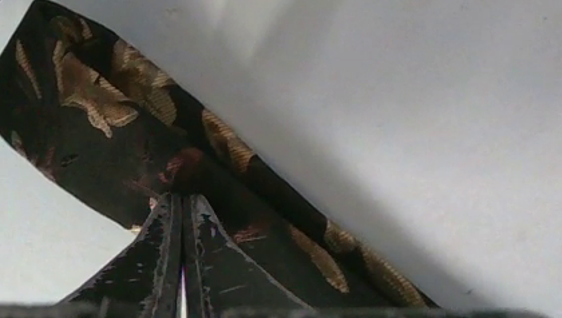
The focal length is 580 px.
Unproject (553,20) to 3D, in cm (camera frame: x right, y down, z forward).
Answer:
(5.3, -2.8, 12.2)

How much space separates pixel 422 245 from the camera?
0.492 feet

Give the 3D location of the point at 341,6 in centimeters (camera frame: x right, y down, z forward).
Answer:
(1.3, -3.5, 13.5)

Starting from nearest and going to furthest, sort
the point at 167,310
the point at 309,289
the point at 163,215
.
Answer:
the point at 167,310
the point at 163,215
the point at 309,289

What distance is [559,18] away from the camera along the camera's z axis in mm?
122

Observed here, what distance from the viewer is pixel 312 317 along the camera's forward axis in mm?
35

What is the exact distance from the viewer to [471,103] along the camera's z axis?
0.134 meters

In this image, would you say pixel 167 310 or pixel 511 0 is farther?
pixel 511 0

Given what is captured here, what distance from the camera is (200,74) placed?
15.4cm

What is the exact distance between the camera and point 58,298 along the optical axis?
0.688ft

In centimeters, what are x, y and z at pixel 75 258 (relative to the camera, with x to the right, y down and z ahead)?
(-7.3, 3.6, 19.8)

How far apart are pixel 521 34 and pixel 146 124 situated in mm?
84

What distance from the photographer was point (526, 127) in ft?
0.433

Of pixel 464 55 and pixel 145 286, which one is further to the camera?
pixel 464 55

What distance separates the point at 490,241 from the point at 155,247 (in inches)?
3.21

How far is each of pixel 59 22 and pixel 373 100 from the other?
81mm

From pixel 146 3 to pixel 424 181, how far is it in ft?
0.278

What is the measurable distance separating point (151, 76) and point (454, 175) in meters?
0.080

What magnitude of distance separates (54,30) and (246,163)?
60 millimetres

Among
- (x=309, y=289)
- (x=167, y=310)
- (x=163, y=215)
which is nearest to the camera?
(x=167, y=310)

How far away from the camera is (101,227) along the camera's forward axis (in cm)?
18.8

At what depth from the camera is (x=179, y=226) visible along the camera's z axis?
11.6 centimetres

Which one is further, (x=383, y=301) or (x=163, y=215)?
(x=383, y=301)
